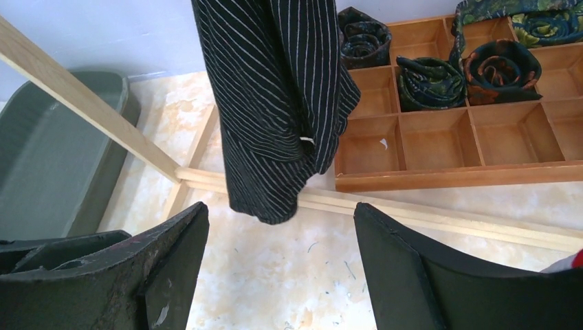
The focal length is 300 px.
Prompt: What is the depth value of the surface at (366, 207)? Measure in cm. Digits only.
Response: 13.4

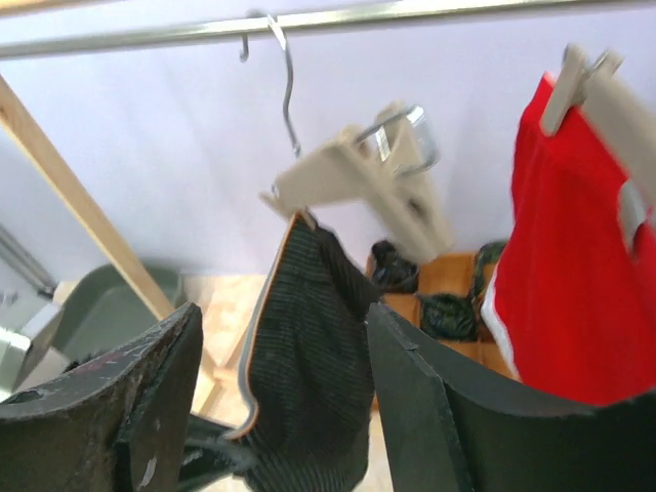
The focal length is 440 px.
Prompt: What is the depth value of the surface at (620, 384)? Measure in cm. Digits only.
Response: 27.7

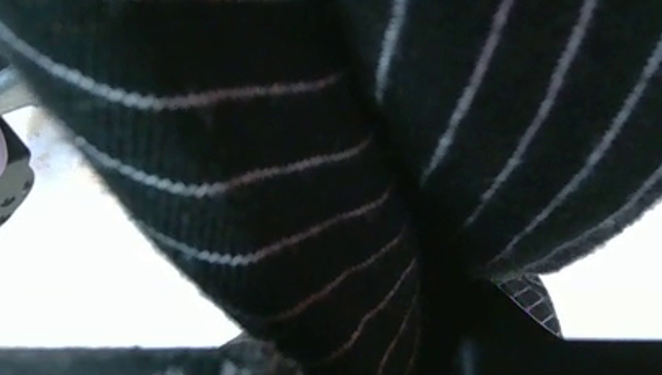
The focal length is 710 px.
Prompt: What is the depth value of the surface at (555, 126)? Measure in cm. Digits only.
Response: 6.0

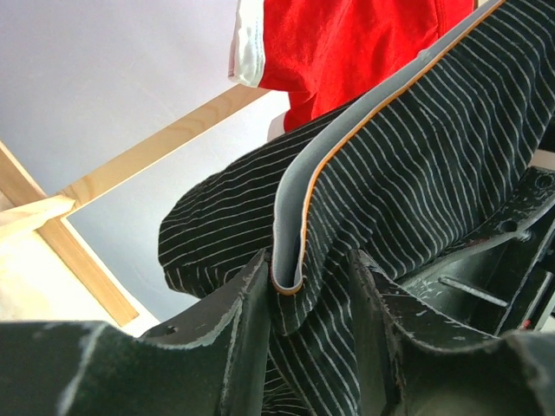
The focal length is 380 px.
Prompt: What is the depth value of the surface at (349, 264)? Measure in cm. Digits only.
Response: 14.2

